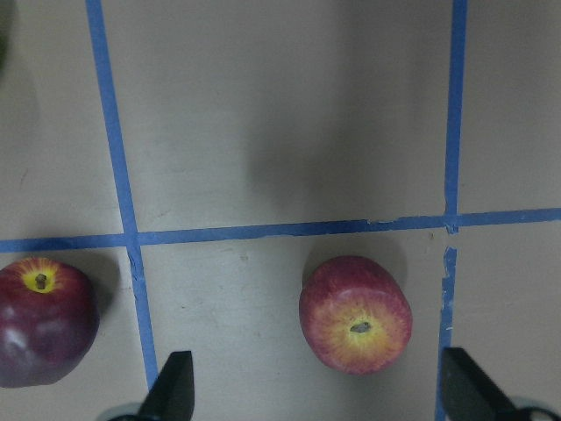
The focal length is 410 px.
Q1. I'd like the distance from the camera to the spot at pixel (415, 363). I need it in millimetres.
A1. 337

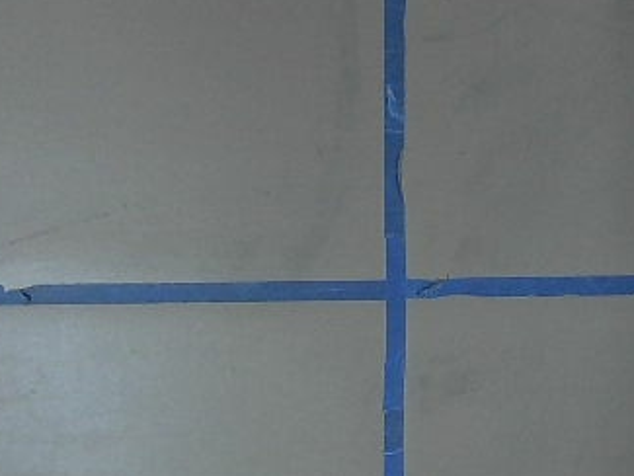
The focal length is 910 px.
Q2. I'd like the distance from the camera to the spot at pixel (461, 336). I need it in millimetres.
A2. 447

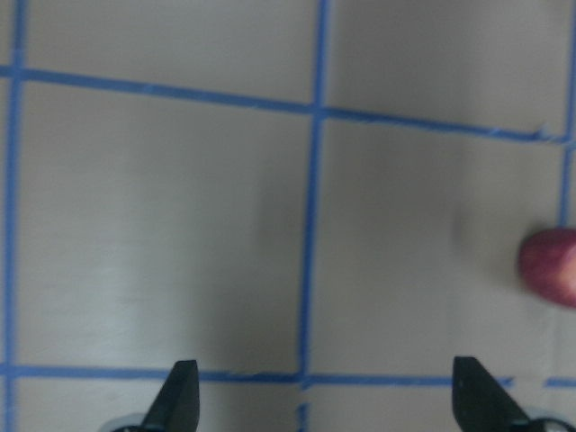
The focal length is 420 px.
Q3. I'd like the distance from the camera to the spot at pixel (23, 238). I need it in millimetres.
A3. 331

